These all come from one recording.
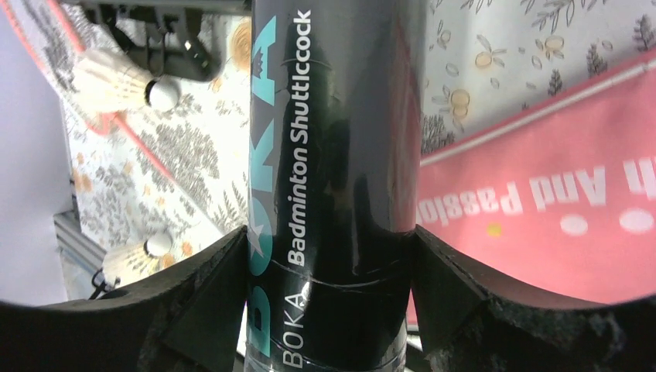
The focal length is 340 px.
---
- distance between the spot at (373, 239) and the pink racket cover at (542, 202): 120 millimetres.
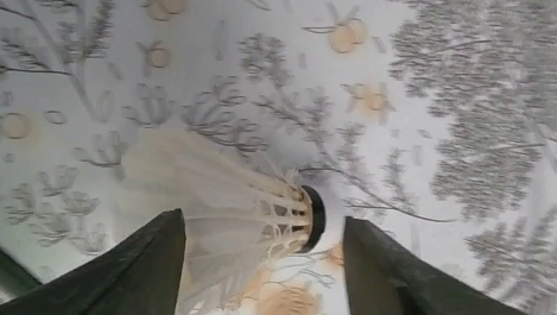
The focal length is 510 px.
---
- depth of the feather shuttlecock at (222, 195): 169 millimetres.
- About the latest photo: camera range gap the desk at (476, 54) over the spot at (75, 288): 130 millimetres.
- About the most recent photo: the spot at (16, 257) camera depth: 187 millimetres.
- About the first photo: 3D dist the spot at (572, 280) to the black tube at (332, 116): 166 millimetres.
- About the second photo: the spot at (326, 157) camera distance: 212 millimetres.
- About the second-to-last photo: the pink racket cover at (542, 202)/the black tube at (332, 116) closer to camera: The black tube.
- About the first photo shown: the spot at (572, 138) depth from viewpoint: 161 millimetres.
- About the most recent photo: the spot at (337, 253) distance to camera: 228 millimetres.
